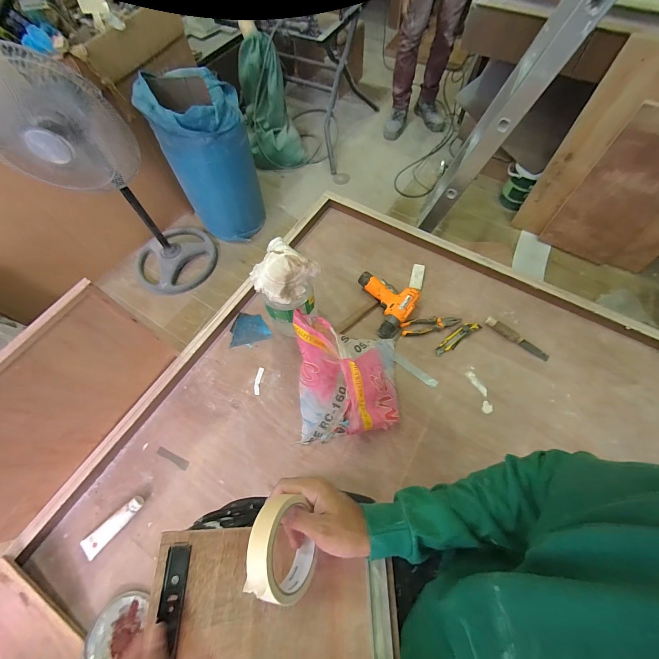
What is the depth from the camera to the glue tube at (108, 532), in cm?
77.0
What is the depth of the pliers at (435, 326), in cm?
99.0
